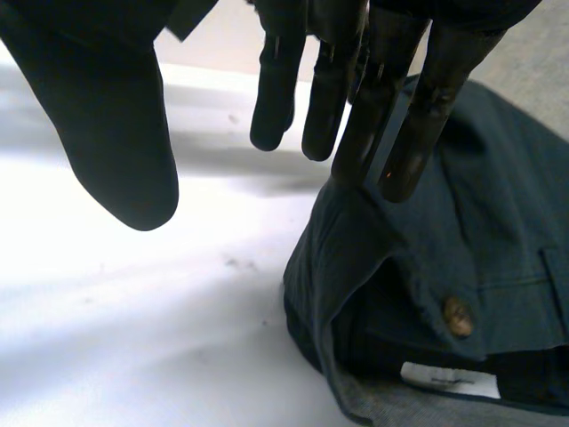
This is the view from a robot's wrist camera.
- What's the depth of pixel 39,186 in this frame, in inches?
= 15.9
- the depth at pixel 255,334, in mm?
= 329
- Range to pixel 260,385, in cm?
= 29.3
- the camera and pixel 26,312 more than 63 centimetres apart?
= no
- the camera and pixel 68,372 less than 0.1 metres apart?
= no
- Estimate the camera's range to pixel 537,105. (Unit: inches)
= 26.3
